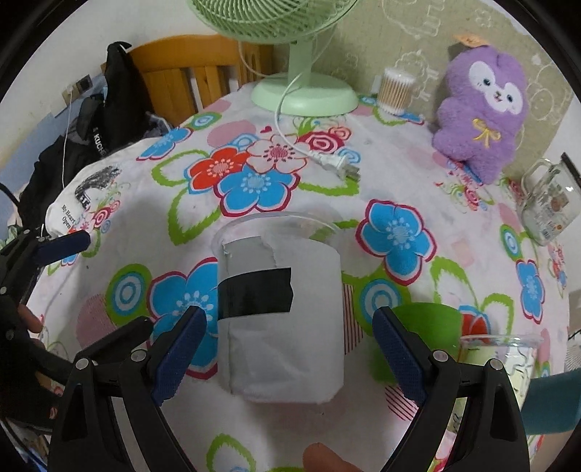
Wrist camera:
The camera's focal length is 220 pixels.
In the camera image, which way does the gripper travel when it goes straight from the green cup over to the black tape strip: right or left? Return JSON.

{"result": "left"}

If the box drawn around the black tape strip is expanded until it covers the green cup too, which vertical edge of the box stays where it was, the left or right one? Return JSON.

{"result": "left"}

